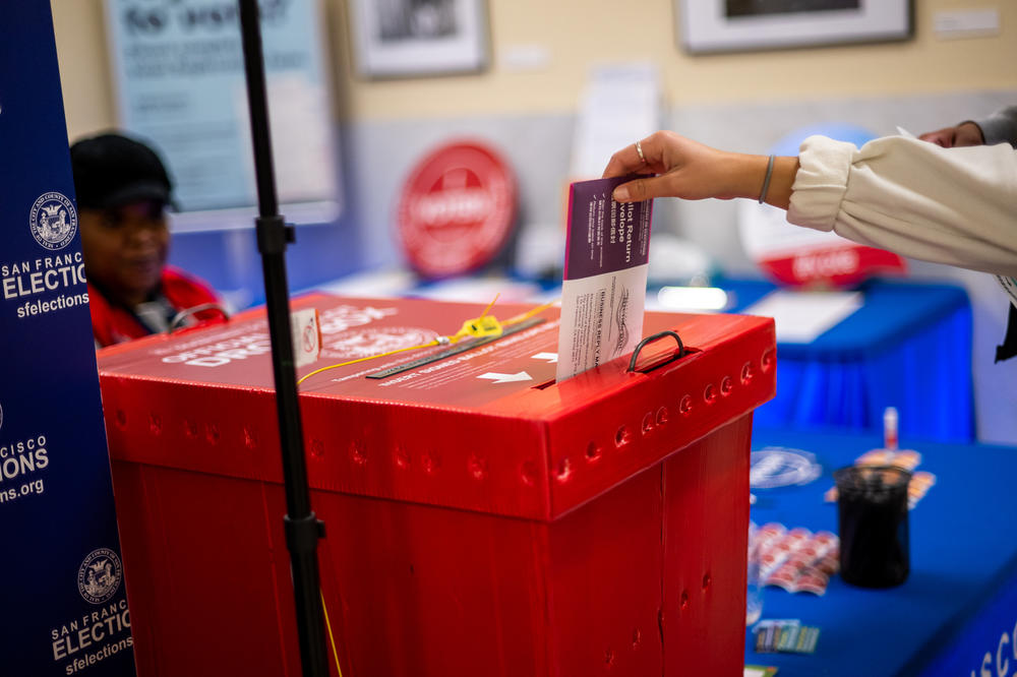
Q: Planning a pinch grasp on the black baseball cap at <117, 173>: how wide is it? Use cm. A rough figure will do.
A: 16
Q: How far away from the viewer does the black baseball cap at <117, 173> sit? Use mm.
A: 3423
